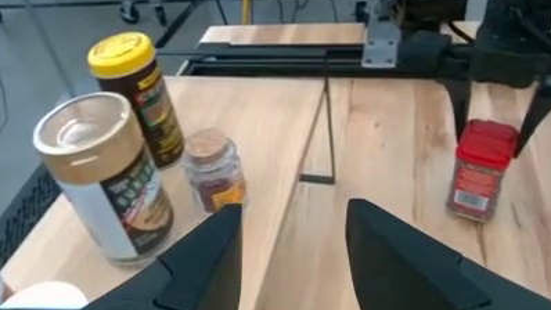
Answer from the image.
- Depth to pixel <452, 193>, please. Measure in m. Just the number.
= 0.476
- For pixel <11, 17> and pixel <6, 136>, whose distance to the camera is larger?
= pixel <11, 17>
- Between pixel <442, 39> and pixel <319, 72>, which is at greater depth?
= pixel <319, 72>
- camera to pixel <402, 199> distance pls
Measure in m. Just the number.
= 0.516
